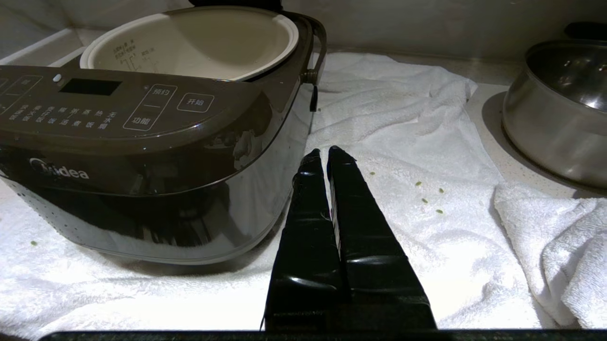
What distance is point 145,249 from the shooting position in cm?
26.2

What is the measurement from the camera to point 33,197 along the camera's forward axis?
0.748 feet

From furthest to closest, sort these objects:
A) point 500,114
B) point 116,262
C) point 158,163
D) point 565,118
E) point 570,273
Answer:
1. point 500,114
2. point 565,118
3. point 116,262
4. point 570,273
5. point 158,163

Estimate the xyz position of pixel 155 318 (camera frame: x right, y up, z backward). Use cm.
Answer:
(-14.6, -13.8, -28.9)

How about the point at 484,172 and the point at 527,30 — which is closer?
the point at 484,172

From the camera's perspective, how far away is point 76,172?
0.633ft

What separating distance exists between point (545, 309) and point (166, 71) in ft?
1.753

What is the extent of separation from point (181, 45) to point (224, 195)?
314mm

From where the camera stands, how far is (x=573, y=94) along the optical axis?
1.652ft

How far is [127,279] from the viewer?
1.023 ft

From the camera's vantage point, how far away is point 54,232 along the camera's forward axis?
358 mm

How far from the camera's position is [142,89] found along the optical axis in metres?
0.209

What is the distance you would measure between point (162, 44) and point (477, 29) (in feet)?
1.881

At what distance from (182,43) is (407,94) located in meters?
0.372

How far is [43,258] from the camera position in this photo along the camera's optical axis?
333 millimetres

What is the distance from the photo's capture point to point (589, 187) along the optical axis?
0.426 m

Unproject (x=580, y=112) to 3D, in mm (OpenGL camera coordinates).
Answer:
(336, 76, -372)

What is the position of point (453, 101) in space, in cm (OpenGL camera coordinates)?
(24.4, 12.2, -50.6)

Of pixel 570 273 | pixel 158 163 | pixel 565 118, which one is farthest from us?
pixel 565 118

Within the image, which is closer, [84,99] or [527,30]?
[84,99]

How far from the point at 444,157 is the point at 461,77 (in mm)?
198

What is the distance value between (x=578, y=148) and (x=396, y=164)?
0.766ft
